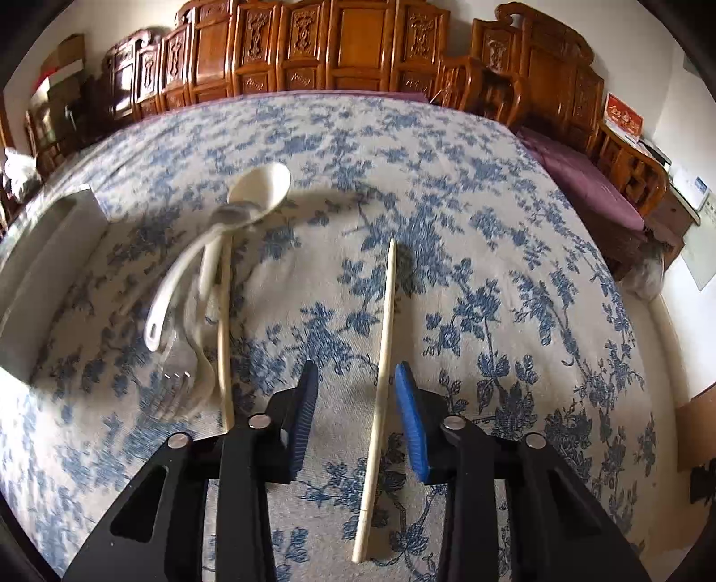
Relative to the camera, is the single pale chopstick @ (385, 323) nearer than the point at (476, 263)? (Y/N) Y.
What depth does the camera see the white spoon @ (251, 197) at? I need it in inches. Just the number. 8.2
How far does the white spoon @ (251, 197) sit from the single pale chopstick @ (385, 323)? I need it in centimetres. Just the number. 15.4
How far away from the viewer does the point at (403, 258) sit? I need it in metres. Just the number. 0.187
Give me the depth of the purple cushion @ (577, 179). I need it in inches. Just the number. 21.2
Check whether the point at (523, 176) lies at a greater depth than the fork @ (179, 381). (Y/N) Y.
